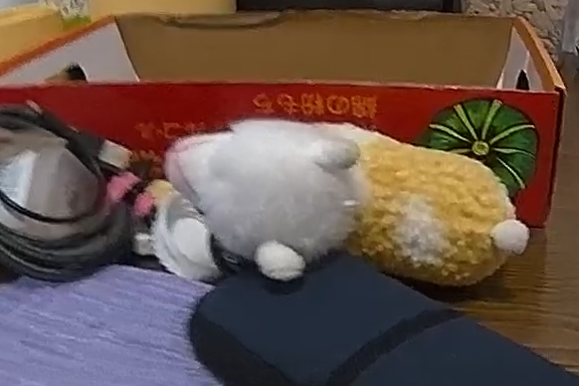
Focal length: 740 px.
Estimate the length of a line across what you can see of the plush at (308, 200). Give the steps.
Actual size ≈ 12.2 cm
Opposite edges: (181, 195), (511, 208)
Size in pixels = √((511 − 181)² + (208 − 195)²) = 330 px
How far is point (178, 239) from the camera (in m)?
0.301
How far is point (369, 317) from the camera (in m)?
0.222
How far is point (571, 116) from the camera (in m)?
0.538
